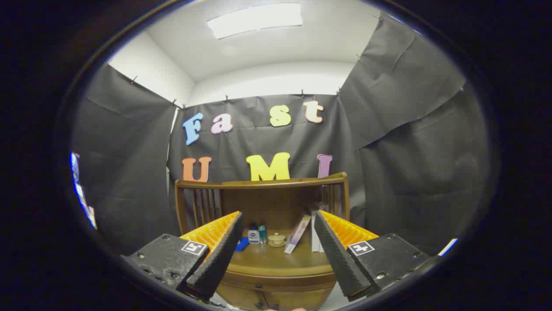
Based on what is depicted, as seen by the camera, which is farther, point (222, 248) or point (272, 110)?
point (272, 110)

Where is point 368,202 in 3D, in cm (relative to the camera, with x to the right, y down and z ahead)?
(64.6, 37.4, 77.2)

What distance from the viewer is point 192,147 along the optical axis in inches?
45.87

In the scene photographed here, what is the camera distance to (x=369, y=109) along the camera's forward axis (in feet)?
2.513

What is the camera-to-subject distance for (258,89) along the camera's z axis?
1802 millimetres

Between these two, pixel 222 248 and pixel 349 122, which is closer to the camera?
pixel 222 248

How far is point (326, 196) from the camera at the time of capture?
50.9 centimetres

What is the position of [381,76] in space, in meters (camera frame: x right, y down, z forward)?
(0.656, -0.572, 0.535)

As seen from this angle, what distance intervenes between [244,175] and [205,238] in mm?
994

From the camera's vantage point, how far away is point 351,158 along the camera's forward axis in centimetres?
98.2

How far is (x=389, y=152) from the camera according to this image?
0.610m

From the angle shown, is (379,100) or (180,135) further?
(180,135)

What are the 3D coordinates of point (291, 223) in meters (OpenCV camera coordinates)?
(0.075, 0.390, 0.627)

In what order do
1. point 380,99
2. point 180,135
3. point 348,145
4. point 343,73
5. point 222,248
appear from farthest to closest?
point 343,73
point 180,135
point 348,145
point 380,99
point 222,248

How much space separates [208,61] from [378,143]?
298.6cm

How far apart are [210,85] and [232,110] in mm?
1538

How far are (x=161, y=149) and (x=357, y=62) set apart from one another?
1946 mm

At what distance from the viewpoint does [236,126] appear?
47.75 inches

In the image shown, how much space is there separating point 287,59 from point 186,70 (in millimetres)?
2077

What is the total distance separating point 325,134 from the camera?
1.086 meters

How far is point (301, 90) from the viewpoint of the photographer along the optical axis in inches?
54.29

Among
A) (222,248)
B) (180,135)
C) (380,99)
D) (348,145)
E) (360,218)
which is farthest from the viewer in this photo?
(180,135)

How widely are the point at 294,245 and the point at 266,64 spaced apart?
9.186ft
